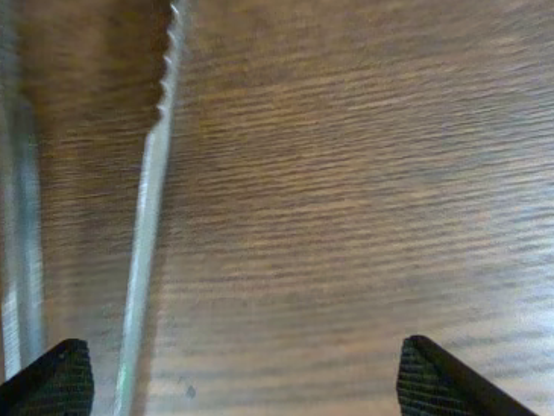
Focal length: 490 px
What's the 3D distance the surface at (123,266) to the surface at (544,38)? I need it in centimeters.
I'd say 11.5 cm.
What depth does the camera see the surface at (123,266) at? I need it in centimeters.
I'd say 12.7 cm.
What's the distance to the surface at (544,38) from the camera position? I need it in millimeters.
Somewhere near 114 mm.
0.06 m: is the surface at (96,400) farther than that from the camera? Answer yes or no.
yes
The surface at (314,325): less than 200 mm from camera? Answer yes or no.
yes
